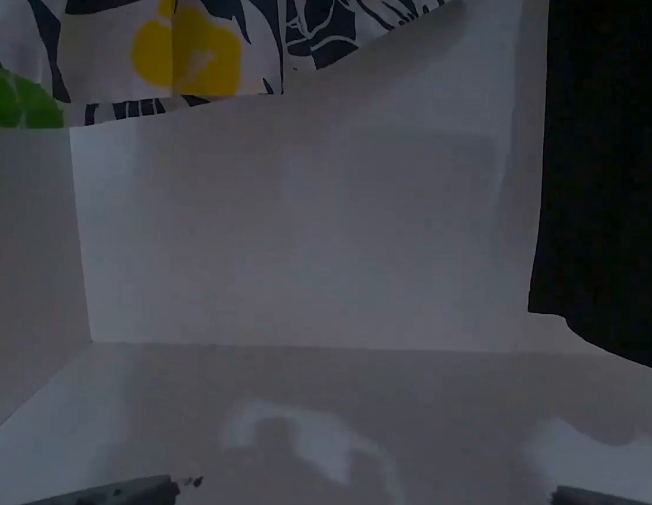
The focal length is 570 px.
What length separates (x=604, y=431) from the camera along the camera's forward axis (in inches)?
20.95

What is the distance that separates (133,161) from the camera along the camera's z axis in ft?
2.312

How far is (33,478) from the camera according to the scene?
463mm

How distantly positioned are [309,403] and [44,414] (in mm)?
280

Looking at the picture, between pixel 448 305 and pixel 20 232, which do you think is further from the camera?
pixel 448 305

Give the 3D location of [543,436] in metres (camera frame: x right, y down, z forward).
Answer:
(0.215, 0.178, 0.526)

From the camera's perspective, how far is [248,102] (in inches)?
26.90

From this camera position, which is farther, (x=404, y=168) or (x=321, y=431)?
(x=404, y=168)

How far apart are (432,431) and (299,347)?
10.23 inches

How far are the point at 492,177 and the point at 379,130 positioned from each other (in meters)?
0.148

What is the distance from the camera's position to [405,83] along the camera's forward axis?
66.9cm

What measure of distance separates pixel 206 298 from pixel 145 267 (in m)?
0.087

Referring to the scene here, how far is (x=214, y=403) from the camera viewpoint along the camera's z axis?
1.982 feet

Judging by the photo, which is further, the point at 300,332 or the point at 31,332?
the point at 300,332

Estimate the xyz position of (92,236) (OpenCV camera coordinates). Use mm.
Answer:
(-297, -24, 729)

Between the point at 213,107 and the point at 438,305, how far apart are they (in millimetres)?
369

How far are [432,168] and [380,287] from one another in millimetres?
162

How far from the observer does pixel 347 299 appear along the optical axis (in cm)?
73.5

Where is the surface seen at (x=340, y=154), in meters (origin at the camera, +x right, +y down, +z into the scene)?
(0.017, -0.119, 0.692)

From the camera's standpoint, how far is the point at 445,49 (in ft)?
2.158

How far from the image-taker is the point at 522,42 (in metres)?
0.652
